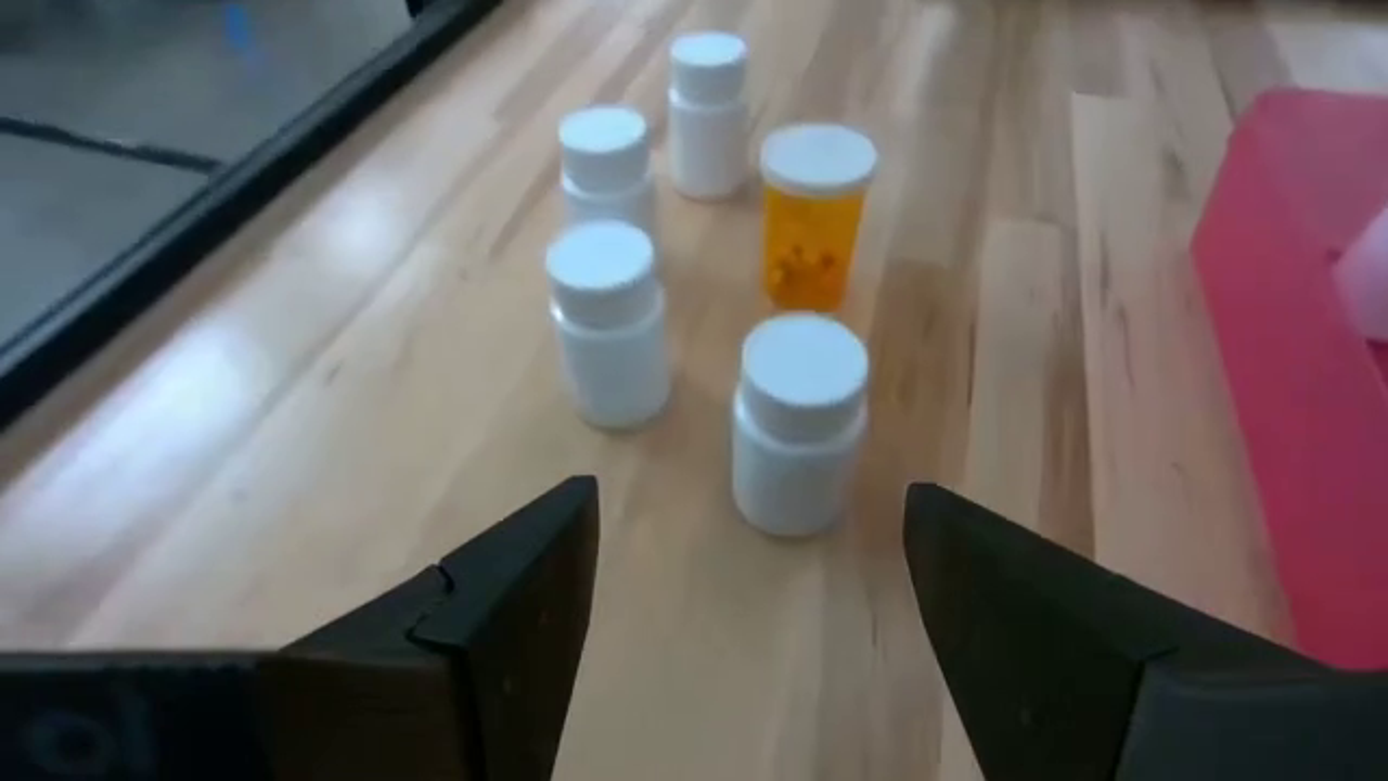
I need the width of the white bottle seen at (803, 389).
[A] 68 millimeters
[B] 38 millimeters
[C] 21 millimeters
B
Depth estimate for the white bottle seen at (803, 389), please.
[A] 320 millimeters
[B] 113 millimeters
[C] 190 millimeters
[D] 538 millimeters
C
